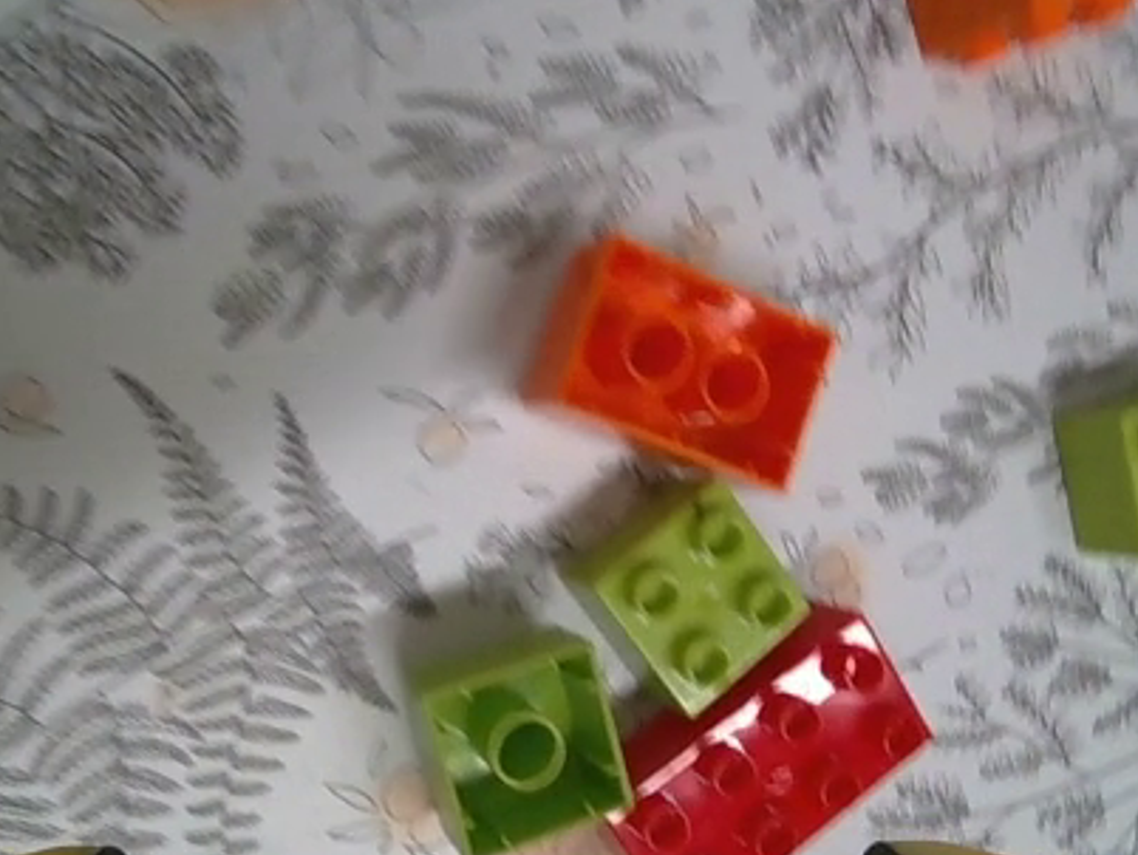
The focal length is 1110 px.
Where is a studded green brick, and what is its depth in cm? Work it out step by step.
Pixel: (519, 737)
Edges: (430, 774), (610, 714)
Size in pixels = sqrt((610 - 430)^2 + (774 - 714)^2) = 190 px
Physical size: about 3.3 cm
Distance = focal length * physical size / size in pixels = 1110 * 3.3 / 190 = 19.3 cm
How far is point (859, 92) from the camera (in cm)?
22.6
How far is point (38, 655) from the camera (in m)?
0.19
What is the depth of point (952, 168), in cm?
23.3
